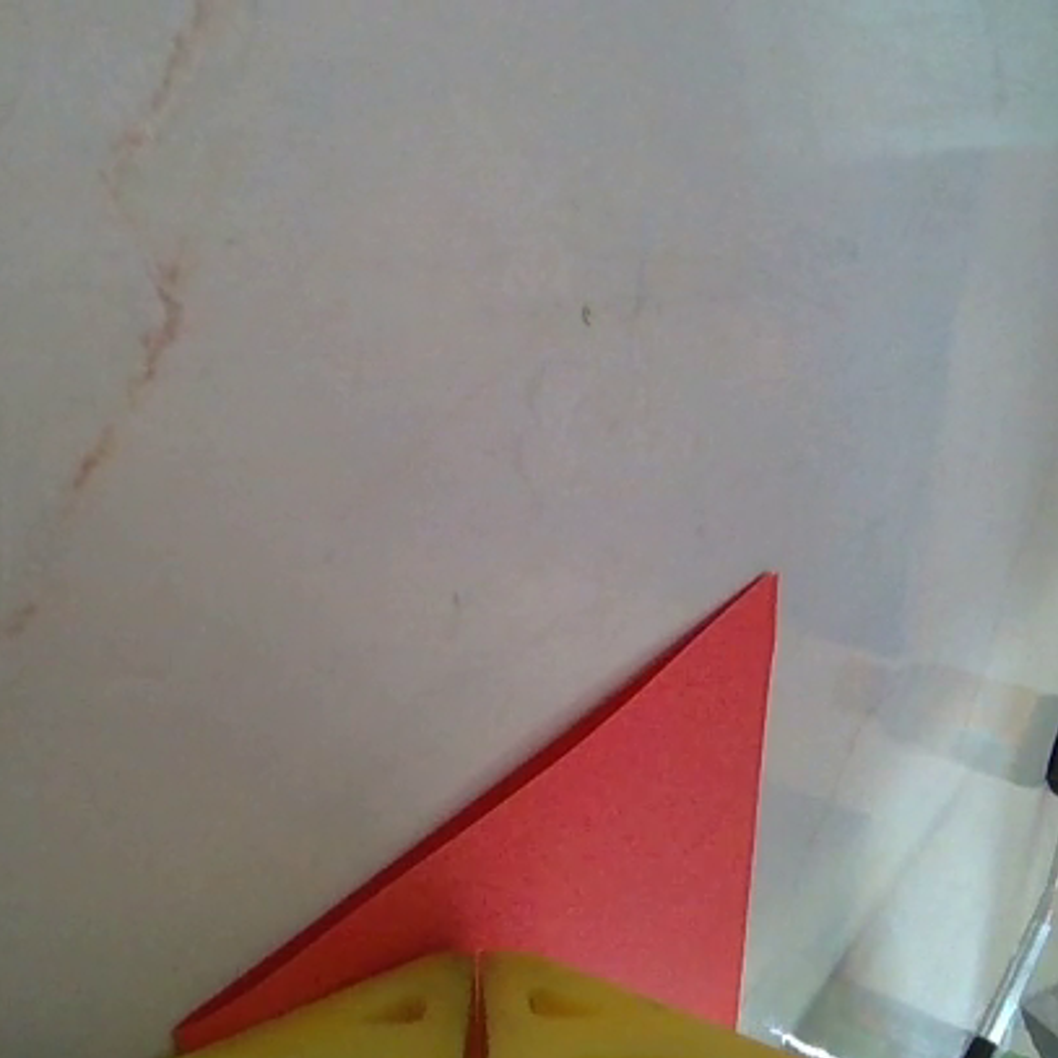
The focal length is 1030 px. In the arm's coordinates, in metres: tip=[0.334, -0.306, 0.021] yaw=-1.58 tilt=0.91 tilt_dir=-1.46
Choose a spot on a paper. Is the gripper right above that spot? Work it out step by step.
Paper: pixel (635, 833)
Spot straight below the gripper: (435, 983)
Gap right in the image ~ 0.035 m
Gap up in the image ~ -0.001 m
Image right, in the arm's axes = (cos(yaw), sin(yaw)) = (cos(-1.58), sin(-1.58)) = (-0.009, -1.000)
Image up, in the arm's axes = (-sin(yaw), cos(yaw)) = (1.000, -0.009)
Move = gap right * image right + gap up * image up = 0.035 * (-0.009, -1.000) + (-0.001) * (1.000, -0.009) = (-0.001, -0.035) m
Target = tip + move = (0.334, -0.306) + (-0.001, -0.035) = (0.333, -0.341) m
Distance to move = sqrt((-0.001)**2 + (-0.035)**2) = 0.035 m
Lined up (within 0.02 m)? 0.035 >= 0.02, so no
